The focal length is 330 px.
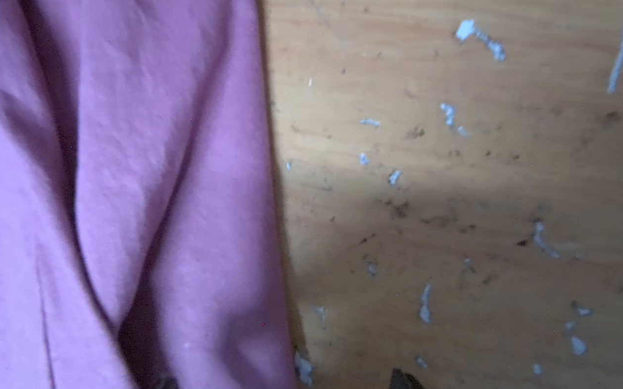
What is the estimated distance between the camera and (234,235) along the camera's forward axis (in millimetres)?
109

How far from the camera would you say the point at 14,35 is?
96mm

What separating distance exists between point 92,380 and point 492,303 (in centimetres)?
12.9

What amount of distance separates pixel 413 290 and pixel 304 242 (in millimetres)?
37

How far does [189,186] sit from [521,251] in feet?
0.345

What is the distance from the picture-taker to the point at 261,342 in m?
0.108

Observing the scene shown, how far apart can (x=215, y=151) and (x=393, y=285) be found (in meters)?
0.071

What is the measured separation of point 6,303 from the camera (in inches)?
4.16

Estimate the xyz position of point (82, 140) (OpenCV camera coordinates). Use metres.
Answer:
(-0.069, -0.015, 0.093)

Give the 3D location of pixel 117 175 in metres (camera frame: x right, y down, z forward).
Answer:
(-0.059, -0.005, 0.094)

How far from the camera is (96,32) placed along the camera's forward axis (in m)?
0.092

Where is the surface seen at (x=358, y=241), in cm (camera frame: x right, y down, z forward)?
(1.4, 1.4, 11.0)

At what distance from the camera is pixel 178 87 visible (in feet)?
0.324

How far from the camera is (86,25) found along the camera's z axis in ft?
0.302

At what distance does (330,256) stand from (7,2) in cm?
13.0

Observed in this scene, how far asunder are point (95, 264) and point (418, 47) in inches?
4.67

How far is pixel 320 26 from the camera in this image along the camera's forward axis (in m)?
0.111

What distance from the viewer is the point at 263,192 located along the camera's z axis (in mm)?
109
